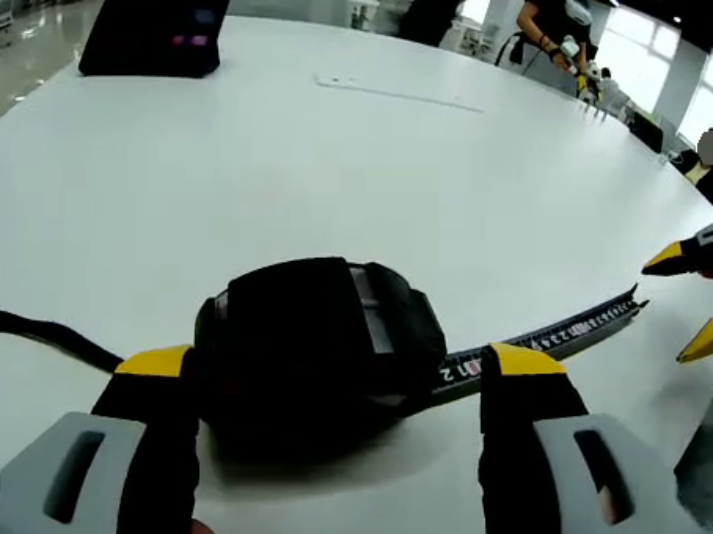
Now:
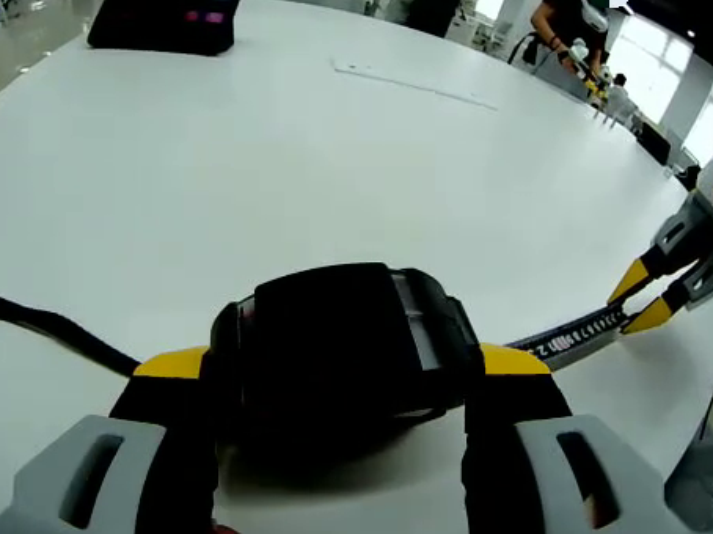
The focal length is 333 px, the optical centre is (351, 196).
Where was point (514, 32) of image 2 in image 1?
[501, 33]
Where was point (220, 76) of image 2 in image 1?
[207, 96]
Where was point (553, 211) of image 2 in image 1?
[544, 207]
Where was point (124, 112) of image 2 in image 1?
[116, 136]
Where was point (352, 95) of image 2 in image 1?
[337, 107]
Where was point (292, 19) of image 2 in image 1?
[278, 37]
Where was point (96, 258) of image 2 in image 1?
[93, 275]
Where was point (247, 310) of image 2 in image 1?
[222, 304]
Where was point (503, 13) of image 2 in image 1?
[489, 16]
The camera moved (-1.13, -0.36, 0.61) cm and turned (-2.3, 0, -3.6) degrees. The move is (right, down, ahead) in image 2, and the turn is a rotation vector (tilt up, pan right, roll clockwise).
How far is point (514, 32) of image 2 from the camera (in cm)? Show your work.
In image 1: (501, 33)
Lens distortion: too large to triangulate
Depth ≈ 445.1 cm
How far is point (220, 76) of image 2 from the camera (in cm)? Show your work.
In image 1: (207, 96)
Lens distortion: too large to triangulate
Depth ≈ 35.3 cm
